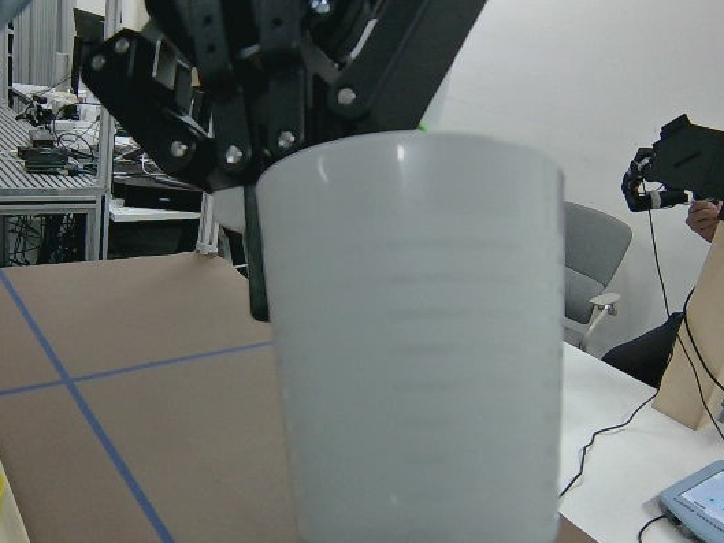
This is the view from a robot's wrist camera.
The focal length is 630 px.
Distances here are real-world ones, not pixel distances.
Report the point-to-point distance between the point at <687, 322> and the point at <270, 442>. Approximately 855 millimetres.
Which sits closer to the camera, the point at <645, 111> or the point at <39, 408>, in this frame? The closer one is the point at <39, 408>.
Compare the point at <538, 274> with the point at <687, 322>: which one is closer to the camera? The point at <538, 274> is in front.
